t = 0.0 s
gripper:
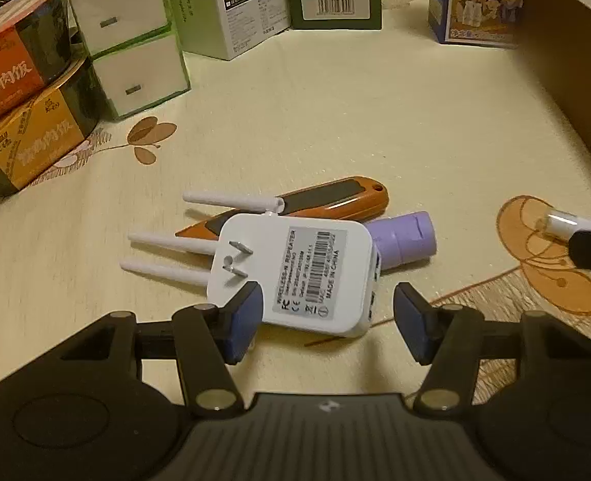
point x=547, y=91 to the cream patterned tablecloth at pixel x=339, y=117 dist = 24.3 centimeters
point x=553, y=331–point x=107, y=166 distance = 37.2 centimeters
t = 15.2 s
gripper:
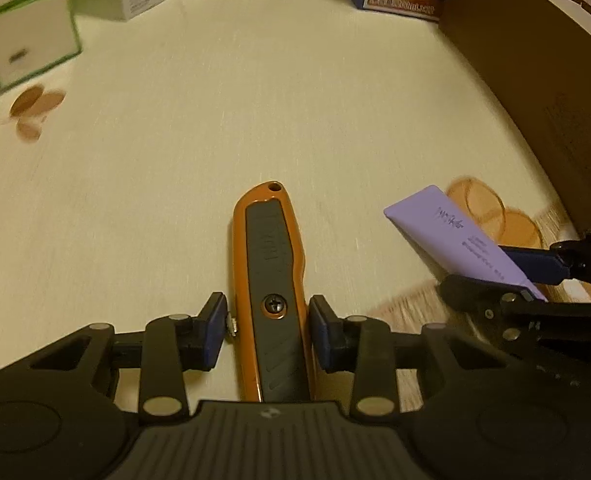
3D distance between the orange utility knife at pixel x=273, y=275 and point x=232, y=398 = 5.7 centimeters
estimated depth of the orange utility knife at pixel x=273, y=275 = 15.1 centimeters
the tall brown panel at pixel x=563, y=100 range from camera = 21.8 centimeters
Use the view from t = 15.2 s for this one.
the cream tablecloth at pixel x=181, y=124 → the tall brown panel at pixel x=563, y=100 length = 29.9 centimeters
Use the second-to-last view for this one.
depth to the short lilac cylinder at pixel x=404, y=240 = 21.6 centimeters
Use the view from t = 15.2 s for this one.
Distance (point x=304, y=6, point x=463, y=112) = 22.5 centimeters
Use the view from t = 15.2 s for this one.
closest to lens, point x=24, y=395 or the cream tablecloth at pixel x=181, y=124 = point x=24, y=395
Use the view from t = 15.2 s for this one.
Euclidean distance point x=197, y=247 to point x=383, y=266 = 10.0 centimeters
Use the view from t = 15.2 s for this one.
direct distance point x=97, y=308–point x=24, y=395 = 11.7 centimeters
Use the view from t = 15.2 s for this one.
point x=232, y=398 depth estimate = 14.7 centimeters
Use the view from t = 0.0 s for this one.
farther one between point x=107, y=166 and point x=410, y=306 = point x=107, y=166
